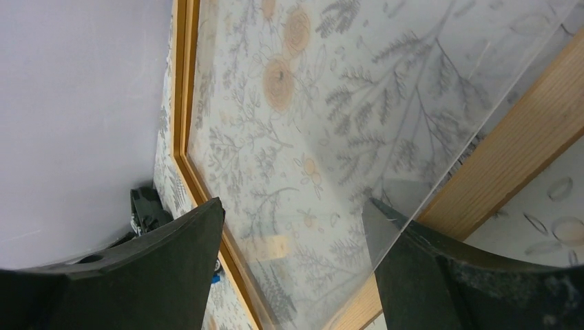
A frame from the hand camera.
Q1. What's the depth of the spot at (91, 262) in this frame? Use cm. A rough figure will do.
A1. 7 centimetres, roughly.

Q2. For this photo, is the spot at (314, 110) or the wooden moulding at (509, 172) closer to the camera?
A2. the wooden moulding at (509, 172)

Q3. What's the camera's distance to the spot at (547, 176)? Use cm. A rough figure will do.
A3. About 10 centimetres.

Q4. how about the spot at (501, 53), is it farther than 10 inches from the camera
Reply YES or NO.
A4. NO

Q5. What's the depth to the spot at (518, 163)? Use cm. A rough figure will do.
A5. Depth: 10 centimetres.

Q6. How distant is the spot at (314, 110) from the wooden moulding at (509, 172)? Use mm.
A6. Somewhere around 115 millimetres.

